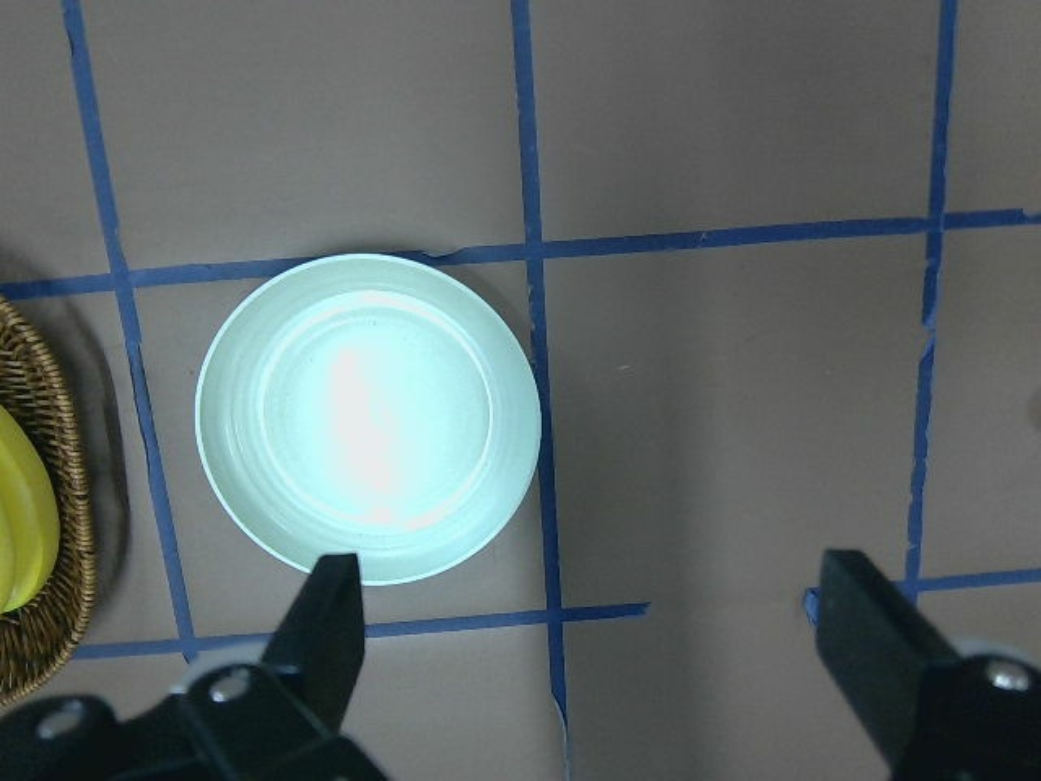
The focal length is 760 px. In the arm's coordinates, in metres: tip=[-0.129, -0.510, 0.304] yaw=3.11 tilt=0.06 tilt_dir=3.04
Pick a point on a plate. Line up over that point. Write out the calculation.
Plate: at (370, 422)
Going straight down, the gripper lands at: (532, 347)
Error right in the picture ≈ -0.099 m
Error up in the picture ≈ -0.042 m
Picture right, in the arm's axes = (cos(yaw), sin(yaw)) = (cos(3.11), sin(3.11)) = (-1.000, 0.032)
Picture up, in the arm's axes = (-sin(yaw), cos(yaw)) = (-0.032, -1.000)
Move = error right × picture right + error up × picture up = -0.099 × (-1.000, 0.032) + (-0.042) × (-0.032, -1.000) = (0.100, 0.039) m
New position = tip + move = (-0.129, -0.510) + (0.100, 0.039) = (-0.029, -0.471) m
Length of the move = √(0.100² + 0.039²) = 0.107 m
Lined up already (within 0.02 m)? 0.107 ≥ 0.02, so no
